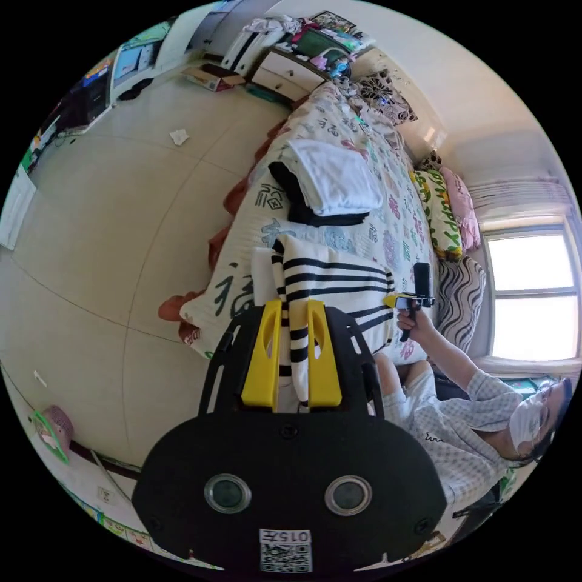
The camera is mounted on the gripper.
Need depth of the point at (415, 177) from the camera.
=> 1120 millimetres from the camera.
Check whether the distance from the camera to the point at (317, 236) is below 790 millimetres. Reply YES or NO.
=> YES.
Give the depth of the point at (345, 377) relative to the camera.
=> 69 millimetres.
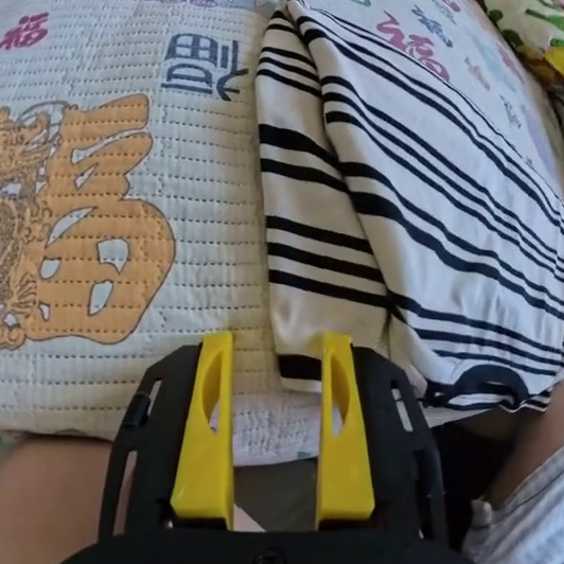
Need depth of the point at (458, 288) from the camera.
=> 282 millimetres from the camera.
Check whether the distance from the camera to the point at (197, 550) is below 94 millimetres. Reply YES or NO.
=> YES.
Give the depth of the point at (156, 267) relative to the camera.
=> 191 millimetres.
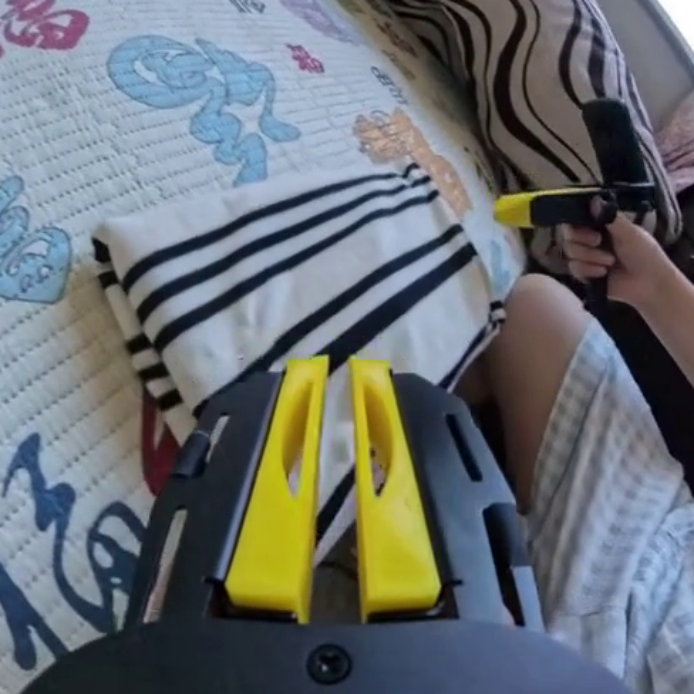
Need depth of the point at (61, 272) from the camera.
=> 199 millimetres from the camera.
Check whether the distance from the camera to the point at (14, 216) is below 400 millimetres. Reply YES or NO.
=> YES.
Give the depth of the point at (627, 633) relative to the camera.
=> 249 millimetres.
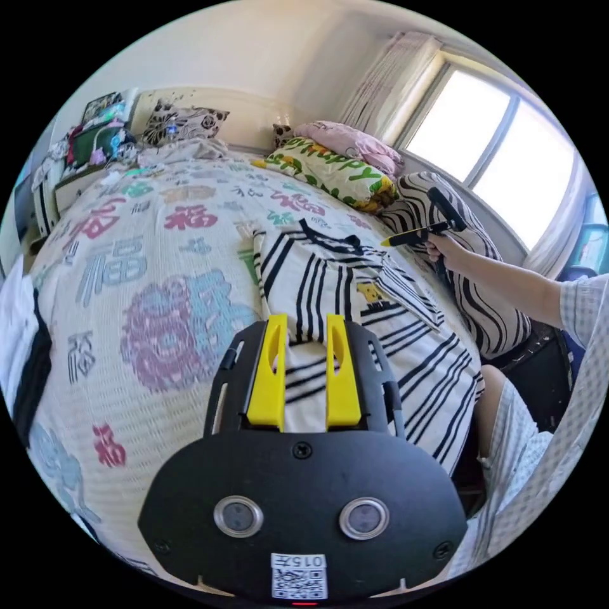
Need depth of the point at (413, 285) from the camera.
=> 589 millimetres from the camera.
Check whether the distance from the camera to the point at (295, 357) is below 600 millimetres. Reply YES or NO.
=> YES.
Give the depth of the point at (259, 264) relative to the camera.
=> 348 millimetres.
